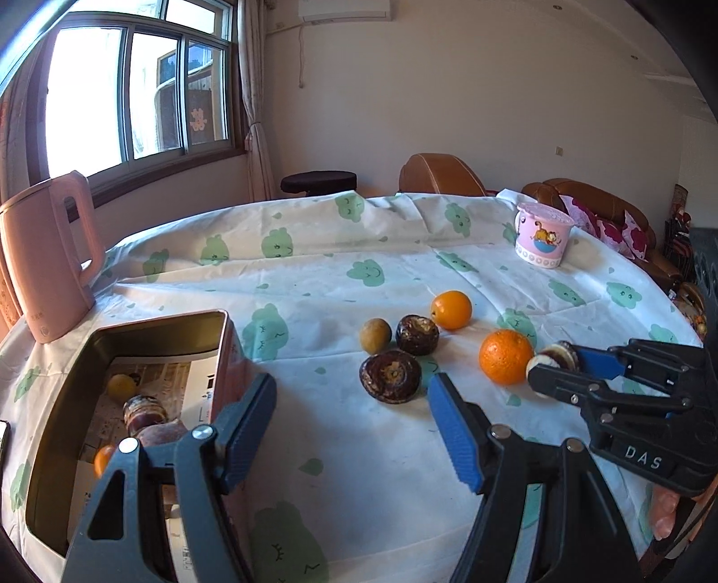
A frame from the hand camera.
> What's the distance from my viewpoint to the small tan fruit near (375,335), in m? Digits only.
0.211
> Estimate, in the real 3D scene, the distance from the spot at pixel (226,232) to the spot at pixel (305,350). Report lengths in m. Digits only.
0.239
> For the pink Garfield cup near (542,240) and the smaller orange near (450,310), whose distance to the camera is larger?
pink Garfield cup
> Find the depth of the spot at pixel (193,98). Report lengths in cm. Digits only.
125.1
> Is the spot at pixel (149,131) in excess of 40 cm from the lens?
yes
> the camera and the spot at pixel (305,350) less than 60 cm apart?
yes
